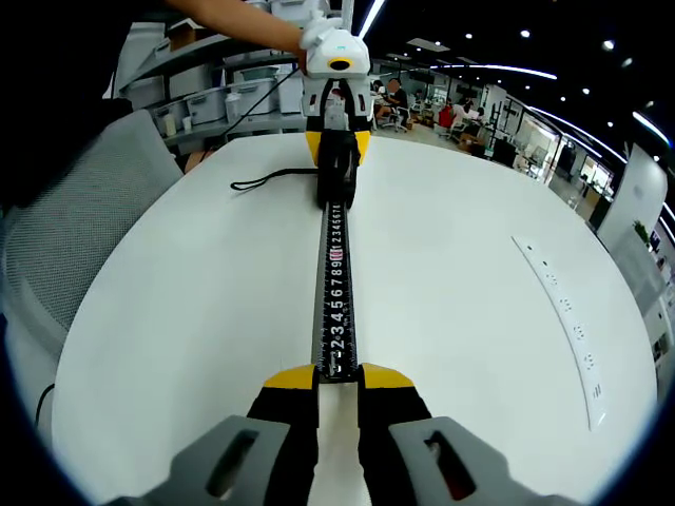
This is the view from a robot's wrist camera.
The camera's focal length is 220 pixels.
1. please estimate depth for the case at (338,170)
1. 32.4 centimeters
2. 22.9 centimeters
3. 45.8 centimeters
2. 22.9 centimeters
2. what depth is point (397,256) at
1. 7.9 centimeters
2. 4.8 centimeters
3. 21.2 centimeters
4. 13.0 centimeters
3. 21.2 centimeters
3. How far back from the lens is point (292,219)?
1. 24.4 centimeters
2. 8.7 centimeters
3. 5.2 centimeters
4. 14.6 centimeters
1. 24.4 centimeters
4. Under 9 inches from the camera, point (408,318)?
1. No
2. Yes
2. Yes
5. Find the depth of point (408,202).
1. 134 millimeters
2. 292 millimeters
2. 292 millimeters
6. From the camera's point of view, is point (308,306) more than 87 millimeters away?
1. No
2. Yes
2. Yes
